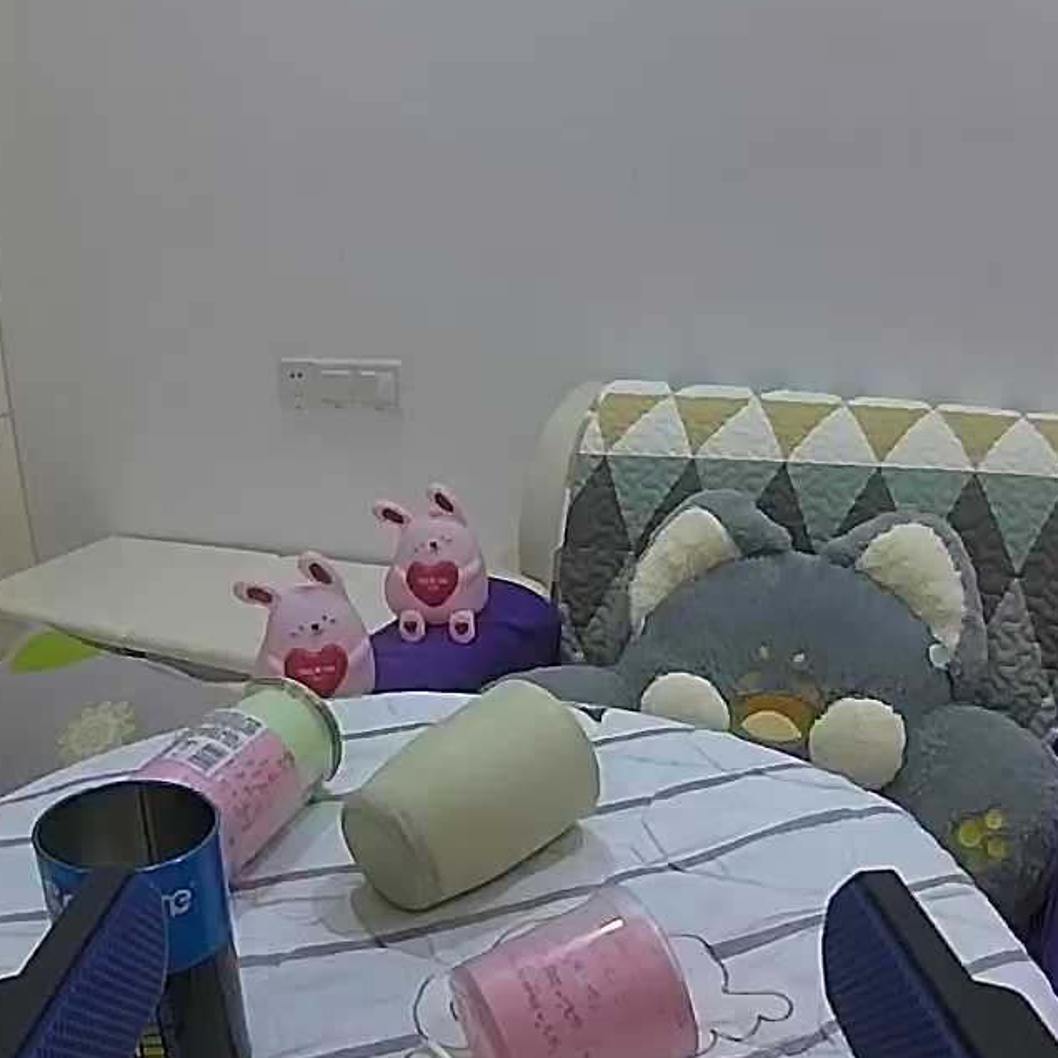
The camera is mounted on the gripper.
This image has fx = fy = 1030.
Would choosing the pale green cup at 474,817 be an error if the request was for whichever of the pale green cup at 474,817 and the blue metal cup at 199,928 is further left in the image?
Yes
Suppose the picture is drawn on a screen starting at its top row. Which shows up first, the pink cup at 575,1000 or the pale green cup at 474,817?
The pale green cup
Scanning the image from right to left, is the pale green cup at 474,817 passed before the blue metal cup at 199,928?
Yes
